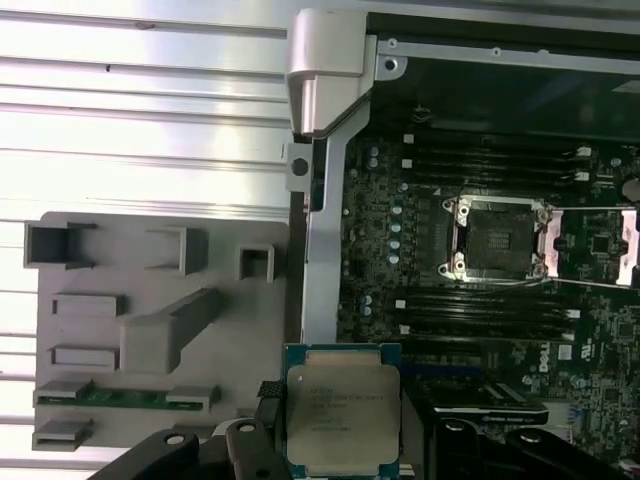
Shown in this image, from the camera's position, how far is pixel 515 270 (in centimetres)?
34.2

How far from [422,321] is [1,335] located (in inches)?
14.71

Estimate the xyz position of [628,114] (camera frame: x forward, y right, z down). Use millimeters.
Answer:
(275, 217, -92)

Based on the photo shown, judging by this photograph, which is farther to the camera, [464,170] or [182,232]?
[464,170]

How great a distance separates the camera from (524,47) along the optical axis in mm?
189

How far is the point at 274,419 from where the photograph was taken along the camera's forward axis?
118 mm

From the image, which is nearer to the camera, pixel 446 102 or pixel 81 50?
pixel 446 102

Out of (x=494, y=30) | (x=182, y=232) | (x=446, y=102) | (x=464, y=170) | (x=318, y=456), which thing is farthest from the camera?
(x=464, y=170)

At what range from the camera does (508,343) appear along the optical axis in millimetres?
346

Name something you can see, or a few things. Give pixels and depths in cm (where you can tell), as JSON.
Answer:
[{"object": "cpu", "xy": [341, 412], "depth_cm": 14.4}, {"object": "grey plastic tray", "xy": [119, 331]}, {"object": "open socket", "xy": [497, 240], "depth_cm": 34.1}]

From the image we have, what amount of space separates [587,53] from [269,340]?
11.67 inches

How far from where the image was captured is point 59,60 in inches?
13.53

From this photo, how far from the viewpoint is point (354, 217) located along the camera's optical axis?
340mm

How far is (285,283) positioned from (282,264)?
1.7 cm

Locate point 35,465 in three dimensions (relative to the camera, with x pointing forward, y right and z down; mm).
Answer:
(354, -257, 199)

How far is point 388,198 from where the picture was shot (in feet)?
1.115

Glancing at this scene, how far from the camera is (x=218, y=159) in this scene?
350mm

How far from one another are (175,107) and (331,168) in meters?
0.215
